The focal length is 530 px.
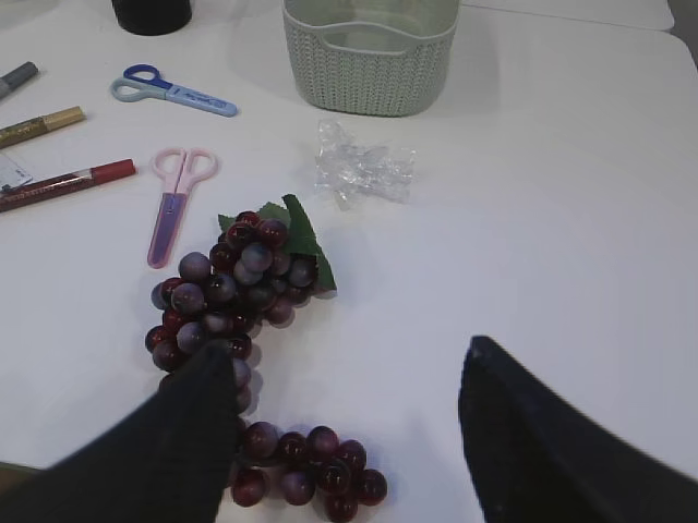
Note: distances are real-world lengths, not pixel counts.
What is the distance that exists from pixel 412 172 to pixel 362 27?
128 mm

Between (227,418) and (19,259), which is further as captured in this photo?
(19,259)

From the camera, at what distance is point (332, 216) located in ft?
1.427

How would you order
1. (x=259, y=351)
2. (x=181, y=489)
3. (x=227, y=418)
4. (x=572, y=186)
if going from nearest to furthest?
(x=181, y=489), (x=227, y=418), (x=259, y=351), (x=572, y=186)

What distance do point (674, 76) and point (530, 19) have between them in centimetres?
16.7

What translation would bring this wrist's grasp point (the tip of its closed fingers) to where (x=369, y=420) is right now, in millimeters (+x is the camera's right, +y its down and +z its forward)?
(12, 87, 217)

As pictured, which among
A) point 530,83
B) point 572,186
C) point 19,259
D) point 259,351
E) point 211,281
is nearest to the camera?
point 211,281

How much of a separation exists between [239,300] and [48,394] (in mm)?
131

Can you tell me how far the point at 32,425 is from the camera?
324 mm

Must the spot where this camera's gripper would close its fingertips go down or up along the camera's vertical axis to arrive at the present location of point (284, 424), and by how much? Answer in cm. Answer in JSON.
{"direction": "down", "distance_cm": 8.9}

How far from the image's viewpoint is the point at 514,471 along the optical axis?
0.089 m

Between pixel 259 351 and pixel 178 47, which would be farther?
pixel 178 47

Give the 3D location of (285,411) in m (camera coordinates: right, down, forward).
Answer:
(-0.042, 0.108, 0.339)

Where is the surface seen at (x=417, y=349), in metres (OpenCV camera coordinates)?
(0.045, 0.074, 0.368)

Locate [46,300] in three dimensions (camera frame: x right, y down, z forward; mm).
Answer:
(-212, 41, 376)

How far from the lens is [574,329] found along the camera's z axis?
1.258ft

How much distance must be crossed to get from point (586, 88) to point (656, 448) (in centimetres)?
36.0

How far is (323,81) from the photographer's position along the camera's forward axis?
0.479 meters

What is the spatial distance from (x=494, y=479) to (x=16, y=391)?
33.8 centimetres

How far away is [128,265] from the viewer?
1.300 ft

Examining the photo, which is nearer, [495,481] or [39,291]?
[495,481]

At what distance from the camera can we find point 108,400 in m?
0.336

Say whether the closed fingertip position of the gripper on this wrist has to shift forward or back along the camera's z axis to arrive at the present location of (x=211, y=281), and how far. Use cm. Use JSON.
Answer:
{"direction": "forward", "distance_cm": 19.8}

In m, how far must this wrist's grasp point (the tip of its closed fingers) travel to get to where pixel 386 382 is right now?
0.242

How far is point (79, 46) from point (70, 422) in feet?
1.310

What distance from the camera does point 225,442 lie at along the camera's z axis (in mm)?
108

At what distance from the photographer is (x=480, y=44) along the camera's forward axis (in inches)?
23.23
